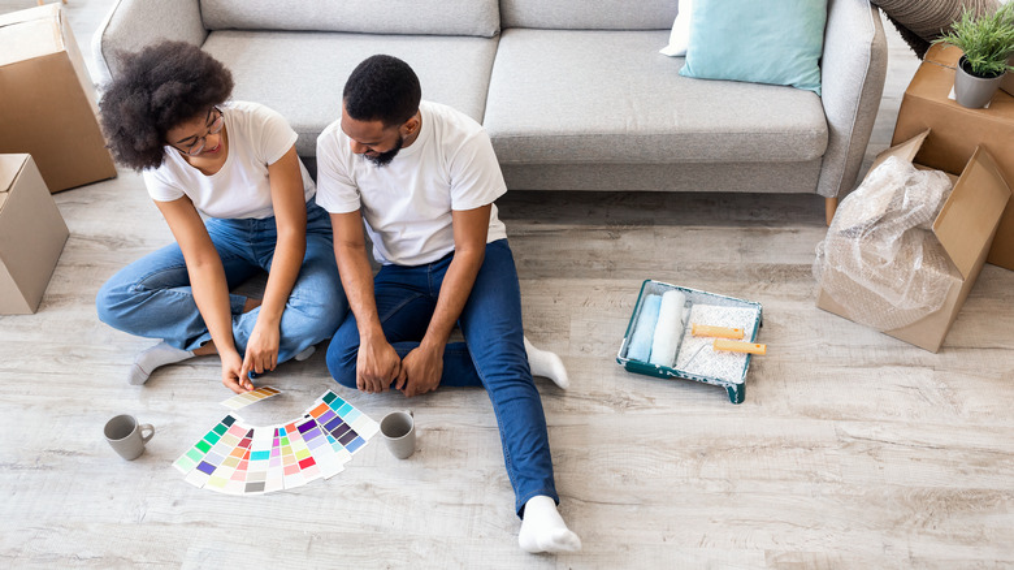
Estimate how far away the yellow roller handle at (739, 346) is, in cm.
199.9
